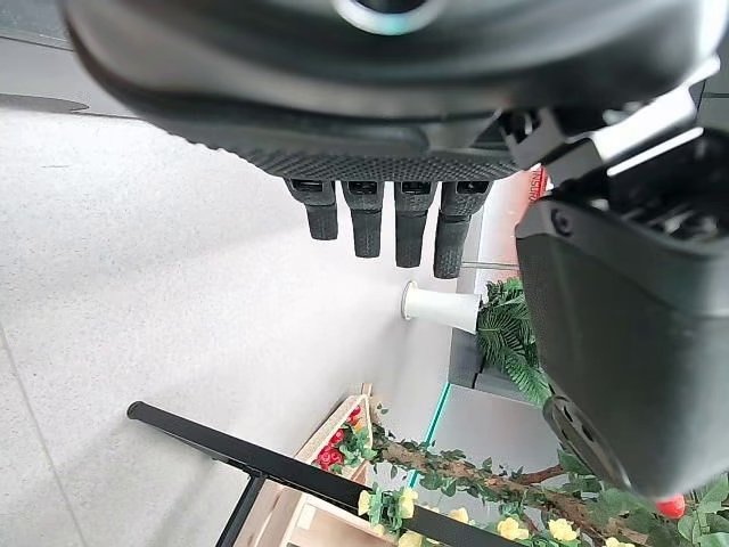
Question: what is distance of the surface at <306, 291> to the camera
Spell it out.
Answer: one hundred eight centimetres

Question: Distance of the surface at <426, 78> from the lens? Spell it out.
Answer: five centimetres

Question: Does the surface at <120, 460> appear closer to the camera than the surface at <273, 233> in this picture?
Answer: yes

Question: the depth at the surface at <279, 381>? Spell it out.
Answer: one hundred two centimetres

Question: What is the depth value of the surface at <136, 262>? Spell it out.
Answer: sixty centimetres

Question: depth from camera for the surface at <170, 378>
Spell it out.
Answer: sixty-eight centimetres

